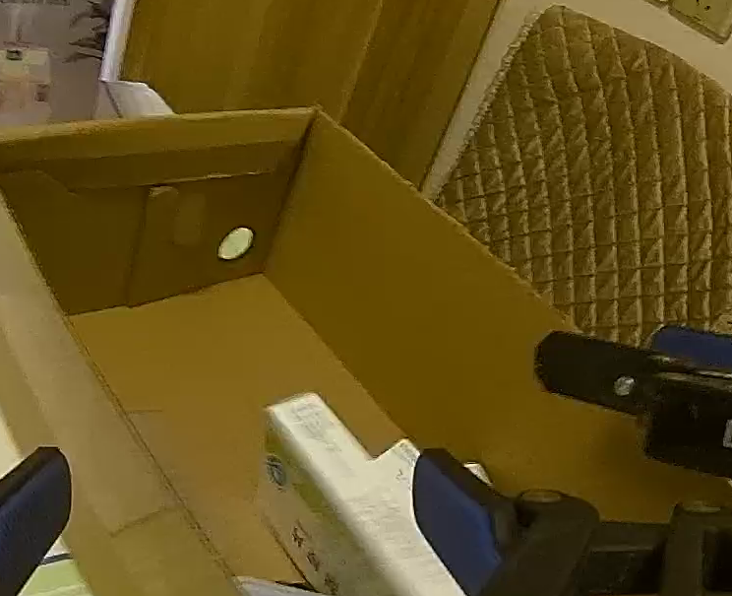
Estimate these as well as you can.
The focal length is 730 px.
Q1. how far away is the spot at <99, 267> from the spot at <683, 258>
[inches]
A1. 22.9 in

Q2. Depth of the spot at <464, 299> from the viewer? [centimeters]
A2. 38.5 cm

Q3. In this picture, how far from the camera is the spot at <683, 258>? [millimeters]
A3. 718 mm

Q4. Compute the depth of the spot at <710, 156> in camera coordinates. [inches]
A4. 27.3 in

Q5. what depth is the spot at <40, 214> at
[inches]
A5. 13.7 in

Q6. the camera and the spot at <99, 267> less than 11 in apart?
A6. no

